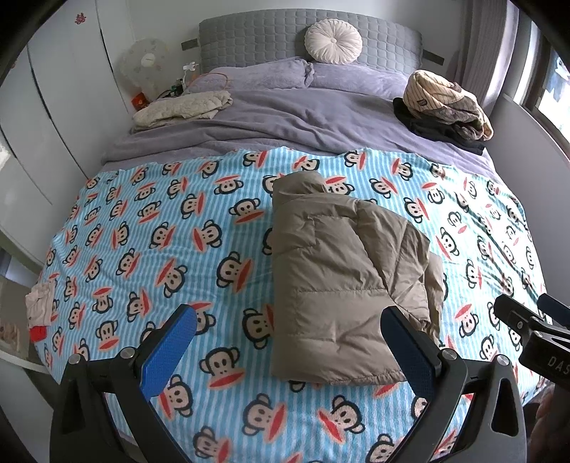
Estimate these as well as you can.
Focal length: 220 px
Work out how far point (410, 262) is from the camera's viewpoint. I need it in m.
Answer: Maybe 0.30 m.
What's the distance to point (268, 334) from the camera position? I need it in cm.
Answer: About 36 cm.
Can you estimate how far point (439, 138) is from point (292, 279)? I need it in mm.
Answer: Straight line: 847 mm.
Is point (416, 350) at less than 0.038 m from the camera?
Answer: No
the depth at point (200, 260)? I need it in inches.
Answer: The depth is 17 in.
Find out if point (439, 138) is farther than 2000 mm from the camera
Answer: No
